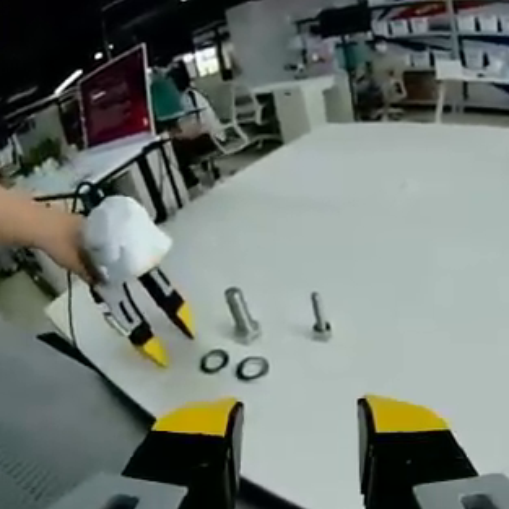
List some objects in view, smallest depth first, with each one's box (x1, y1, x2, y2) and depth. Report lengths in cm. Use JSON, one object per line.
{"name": "metal washer", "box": [236, 356, 270, 381], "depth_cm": 35.3}
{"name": "metal bolt", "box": [311, 291, 332, 342], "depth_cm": 36.1}
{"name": "metal washer", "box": [200, 348, 231, 374], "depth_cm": 37.1}
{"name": "metal bolt", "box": [224, 288, 260, 343], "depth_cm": 38.3}
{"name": "red display screen", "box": [80, 46, 153, 148], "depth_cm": 82.3}
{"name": "black computer monitor", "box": [317, 3, 371, 37], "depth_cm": 375.3}
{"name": "white desk", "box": [250, 75, 335, 143], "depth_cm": 398.0}

